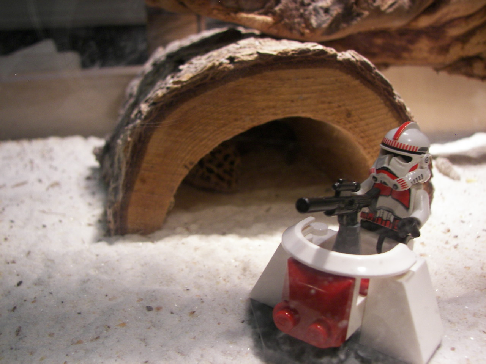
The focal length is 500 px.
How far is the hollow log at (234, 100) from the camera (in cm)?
22.1
